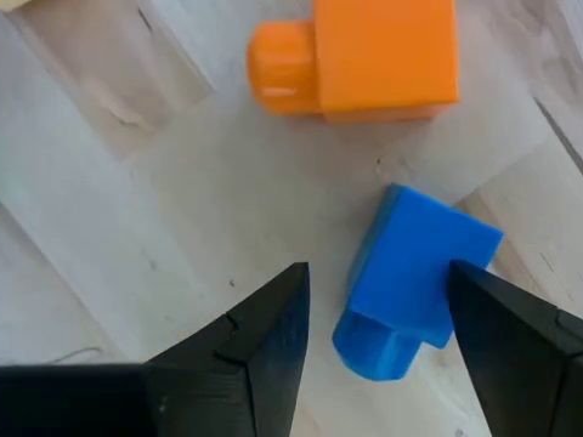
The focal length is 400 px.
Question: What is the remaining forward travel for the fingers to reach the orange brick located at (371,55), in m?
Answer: 0.016 m.

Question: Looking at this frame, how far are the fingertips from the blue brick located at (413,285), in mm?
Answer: 7 mm.

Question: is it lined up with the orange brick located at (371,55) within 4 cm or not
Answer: No.

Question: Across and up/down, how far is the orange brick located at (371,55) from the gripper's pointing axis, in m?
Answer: 0.005 m left, then 0.059 m up.

